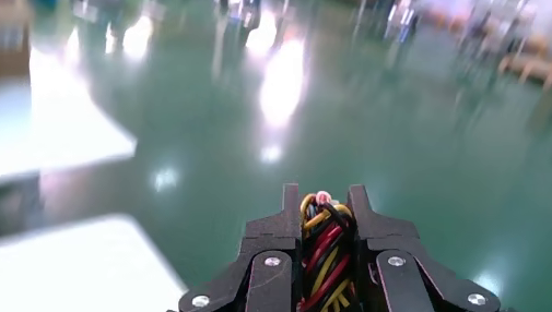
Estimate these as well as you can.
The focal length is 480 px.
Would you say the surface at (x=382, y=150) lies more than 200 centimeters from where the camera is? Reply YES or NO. YES
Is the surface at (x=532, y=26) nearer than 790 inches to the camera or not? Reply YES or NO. YES
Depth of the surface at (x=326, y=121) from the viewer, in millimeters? About 3660 millimeters
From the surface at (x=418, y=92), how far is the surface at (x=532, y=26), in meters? About 4.580 meters
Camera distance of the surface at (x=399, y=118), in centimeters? About 406.3 centimeters
